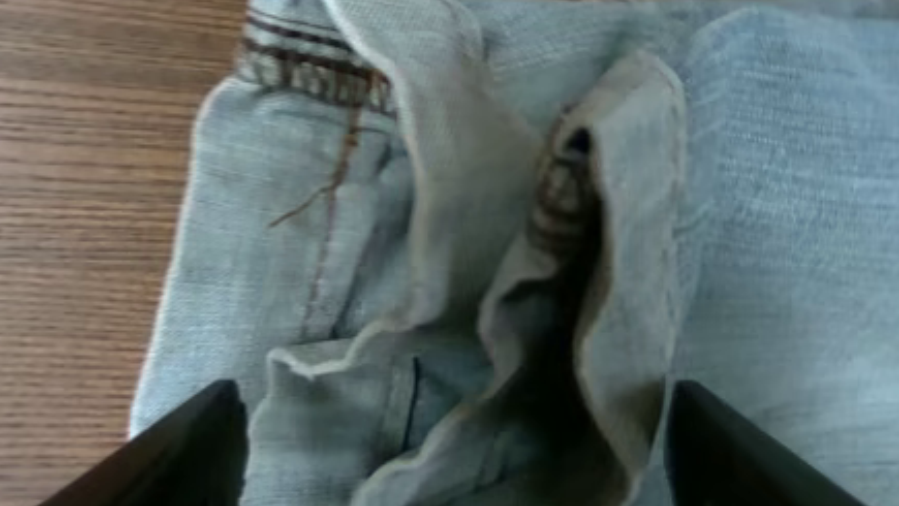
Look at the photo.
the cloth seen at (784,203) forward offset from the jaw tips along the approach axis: 2.8 inches
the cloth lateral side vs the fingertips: right
